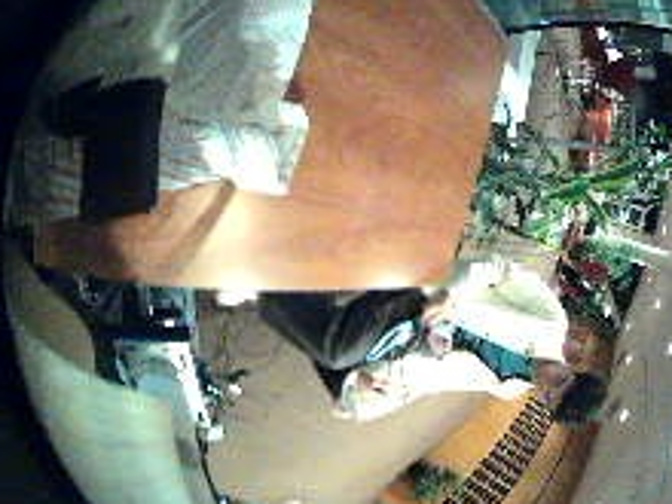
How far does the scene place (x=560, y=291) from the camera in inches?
146.78

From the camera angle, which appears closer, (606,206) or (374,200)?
(374,200)

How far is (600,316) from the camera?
3.064 metres

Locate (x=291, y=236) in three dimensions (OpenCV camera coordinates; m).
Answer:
(-0.055, -0.018, 0.291)

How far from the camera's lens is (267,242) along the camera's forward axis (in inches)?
11.05

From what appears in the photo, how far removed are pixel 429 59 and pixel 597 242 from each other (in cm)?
536.8

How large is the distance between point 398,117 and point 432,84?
95 mm

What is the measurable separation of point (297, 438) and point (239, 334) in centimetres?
109.7

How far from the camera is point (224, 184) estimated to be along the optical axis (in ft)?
0.791

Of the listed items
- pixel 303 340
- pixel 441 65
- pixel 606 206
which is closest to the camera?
pixel 441 65

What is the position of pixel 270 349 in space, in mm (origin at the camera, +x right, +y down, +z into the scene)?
(-375, 515, 1224)

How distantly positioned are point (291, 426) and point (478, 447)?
412.9 centimetres

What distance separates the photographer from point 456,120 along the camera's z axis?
33.3 centimetres

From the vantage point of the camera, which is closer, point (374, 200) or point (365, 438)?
point (374, 200)

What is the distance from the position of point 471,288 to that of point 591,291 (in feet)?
19.169

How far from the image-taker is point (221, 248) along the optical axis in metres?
0.260

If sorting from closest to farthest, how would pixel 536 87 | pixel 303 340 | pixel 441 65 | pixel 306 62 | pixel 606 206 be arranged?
pixel 306 62 < pixel 441 65 < pixel 303 340 < pixel 536 87 < pixel 606 206

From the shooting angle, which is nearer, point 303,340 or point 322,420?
point 303,340

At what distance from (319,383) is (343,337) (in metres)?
1.040

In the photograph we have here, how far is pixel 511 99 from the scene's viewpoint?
69.9 centimetres

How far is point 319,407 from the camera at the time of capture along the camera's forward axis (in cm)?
153.0

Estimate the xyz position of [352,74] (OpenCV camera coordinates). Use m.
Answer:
(0.006, -0.221, 0.247)

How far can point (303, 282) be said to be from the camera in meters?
0.318
